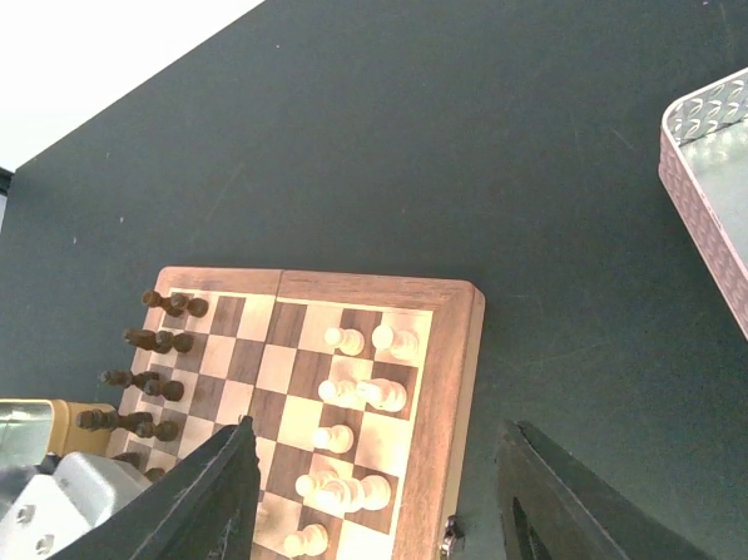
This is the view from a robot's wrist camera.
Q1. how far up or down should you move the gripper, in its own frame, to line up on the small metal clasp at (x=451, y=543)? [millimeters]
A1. down 162 millimeters

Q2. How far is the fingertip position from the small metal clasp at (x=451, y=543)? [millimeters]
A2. 194 millimeters

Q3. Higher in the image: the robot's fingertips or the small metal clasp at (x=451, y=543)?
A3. the robot's fingertips

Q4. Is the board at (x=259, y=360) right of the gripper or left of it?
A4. left

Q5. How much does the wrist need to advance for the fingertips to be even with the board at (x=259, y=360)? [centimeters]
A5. 21.1 centimeters

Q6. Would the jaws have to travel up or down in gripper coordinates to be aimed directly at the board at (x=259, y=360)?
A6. down

